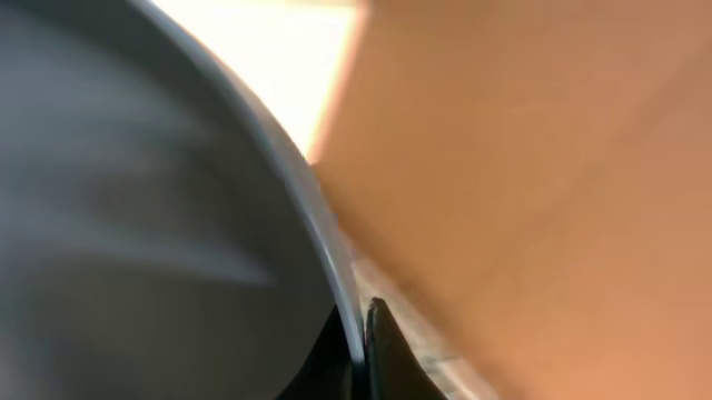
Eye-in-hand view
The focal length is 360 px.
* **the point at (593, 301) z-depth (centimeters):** 49
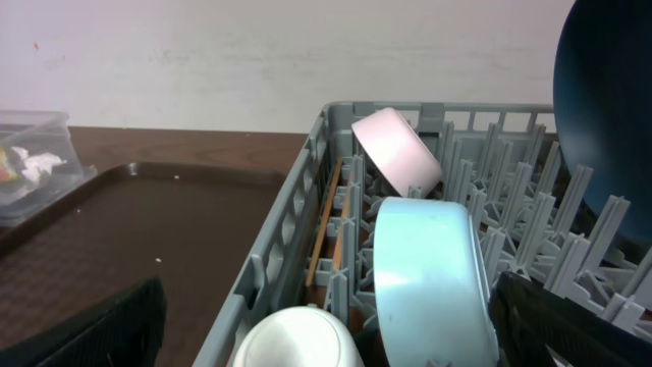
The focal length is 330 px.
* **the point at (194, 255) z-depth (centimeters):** 35
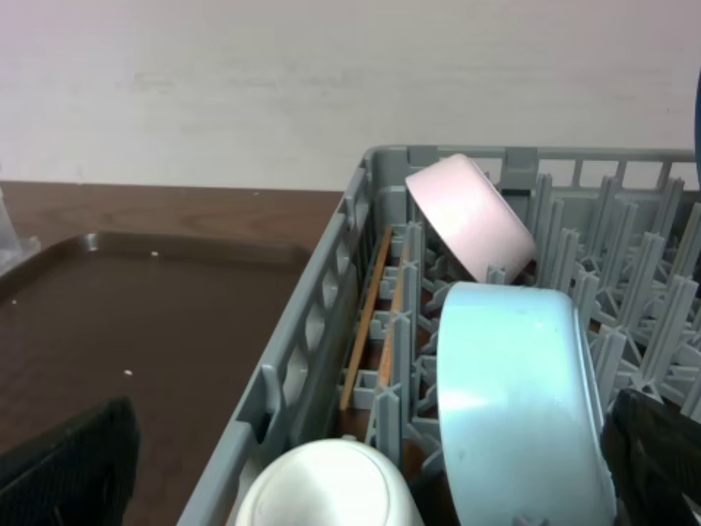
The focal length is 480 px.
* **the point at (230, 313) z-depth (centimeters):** 41
